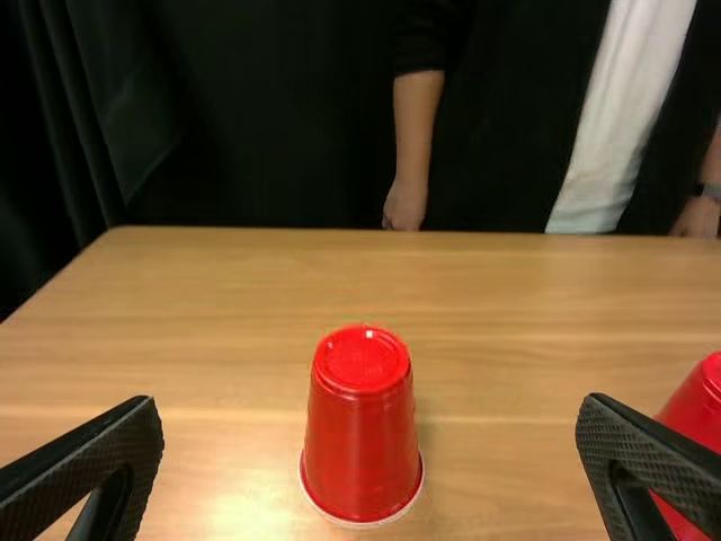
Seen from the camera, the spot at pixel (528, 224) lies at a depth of 69.9 cm.
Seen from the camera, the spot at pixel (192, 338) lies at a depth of 46.1 cm.
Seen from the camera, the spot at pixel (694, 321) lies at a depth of 49.7 cm.
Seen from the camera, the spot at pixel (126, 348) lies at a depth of 44.6 cm.
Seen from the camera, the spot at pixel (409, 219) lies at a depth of 69.4 cm.
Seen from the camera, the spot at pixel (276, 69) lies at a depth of 61.5 cm.
